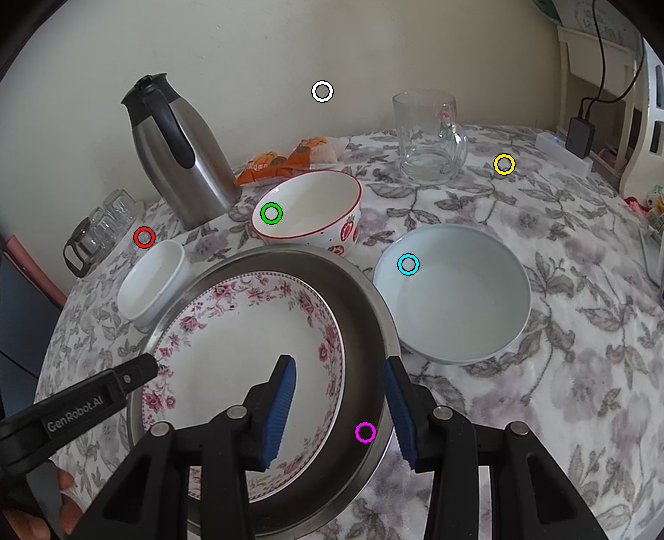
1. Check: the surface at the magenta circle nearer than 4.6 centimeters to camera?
no
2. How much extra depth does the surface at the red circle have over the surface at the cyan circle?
26 centimeters
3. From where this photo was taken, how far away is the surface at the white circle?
44 centimeters
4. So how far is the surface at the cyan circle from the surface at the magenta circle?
13 centimeters
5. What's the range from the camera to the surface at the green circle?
28 centimeters
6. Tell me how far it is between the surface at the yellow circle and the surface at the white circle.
36 centimeters
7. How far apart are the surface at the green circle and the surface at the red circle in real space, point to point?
38 centimeters
